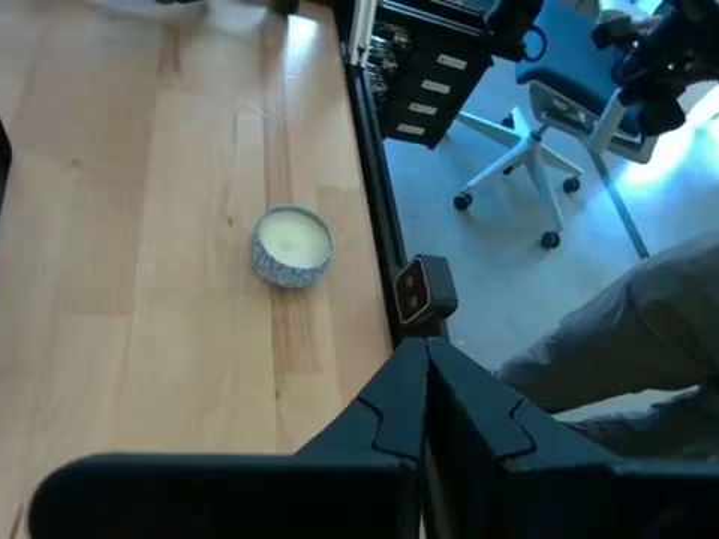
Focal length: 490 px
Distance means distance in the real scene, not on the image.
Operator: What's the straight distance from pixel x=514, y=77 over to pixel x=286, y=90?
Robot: 223.8 cm.
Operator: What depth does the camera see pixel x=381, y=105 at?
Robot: 74.9 cm.
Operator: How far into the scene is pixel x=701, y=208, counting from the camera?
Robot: 245.4 cm.
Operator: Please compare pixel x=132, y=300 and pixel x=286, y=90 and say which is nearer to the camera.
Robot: Pixel x=132, y=300.
